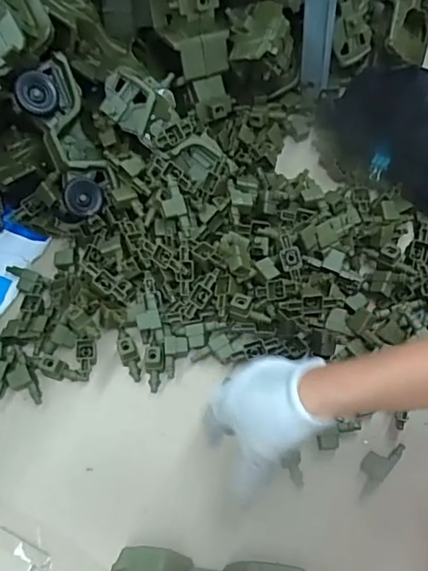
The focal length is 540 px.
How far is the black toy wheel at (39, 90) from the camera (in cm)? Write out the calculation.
Edge pixels: (38, 69), (38, 117)
Real span ≈ 5.1 cm
Apparent span = 117 - 69 = 48 px
Distance = focal length * real span / apparent span = 540 * 5.1 / 48 = 57.4 cm
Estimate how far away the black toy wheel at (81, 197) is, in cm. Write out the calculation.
Edge pixels: (83, 176), (83, 218)
Real span ≈ 4.7 cm
Apparent span = 218 - 176 = 42 px
Distance = focal length * real span / apparent span = 540 * 4.7 / 42 = 60.4 cm
